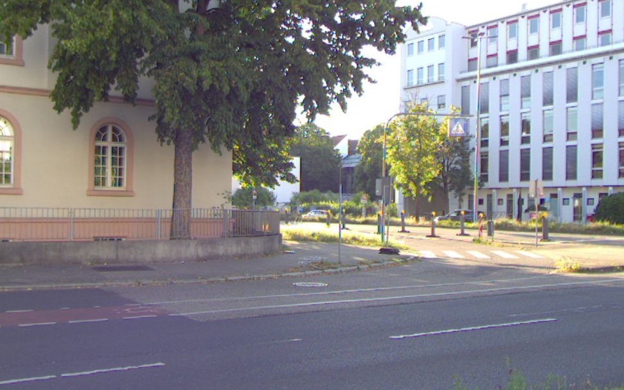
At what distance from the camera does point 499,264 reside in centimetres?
1911

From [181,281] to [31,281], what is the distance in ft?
9.98

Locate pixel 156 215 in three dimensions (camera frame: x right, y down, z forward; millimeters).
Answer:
(-5240, 661, 21252)

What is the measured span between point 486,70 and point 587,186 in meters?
15.7

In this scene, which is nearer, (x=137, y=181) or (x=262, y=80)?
(x=262, y=80)

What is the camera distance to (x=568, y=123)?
233 feet

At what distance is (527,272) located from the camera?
16981 mm

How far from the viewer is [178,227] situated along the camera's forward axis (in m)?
18.8

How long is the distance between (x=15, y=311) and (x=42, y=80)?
40.2ft

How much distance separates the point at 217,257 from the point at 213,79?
16.2 feet

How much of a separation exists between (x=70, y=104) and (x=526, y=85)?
5830 centimetres

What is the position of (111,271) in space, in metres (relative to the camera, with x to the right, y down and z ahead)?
(-4.54, 1.66, 14.19)

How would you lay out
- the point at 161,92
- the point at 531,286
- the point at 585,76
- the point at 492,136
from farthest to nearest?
the point at 492,136, the point at 585,76, the point at 161,92, the point at 531,286

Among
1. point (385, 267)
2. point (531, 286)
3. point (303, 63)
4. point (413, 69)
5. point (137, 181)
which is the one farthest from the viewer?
point (413, 69)

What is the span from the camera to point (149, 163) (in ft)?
69.6

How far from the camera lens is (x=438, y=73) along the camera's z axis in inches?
3030

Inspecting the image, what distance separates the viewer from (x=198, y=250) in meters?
17.9

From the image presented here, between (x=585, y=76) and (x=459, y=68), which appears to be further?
(x=459, y=68)

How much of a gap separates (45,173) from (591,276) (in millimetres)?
15332

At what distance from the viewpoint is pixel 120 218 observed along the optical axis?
20.6 metres

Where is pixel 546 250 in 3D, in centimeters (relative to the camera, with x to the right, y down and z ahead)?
(887, 204, 2544)

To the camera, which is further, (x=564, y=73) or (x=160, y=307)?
(x=564, y=73)

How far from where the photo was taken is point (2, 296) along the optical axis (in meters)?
10.5
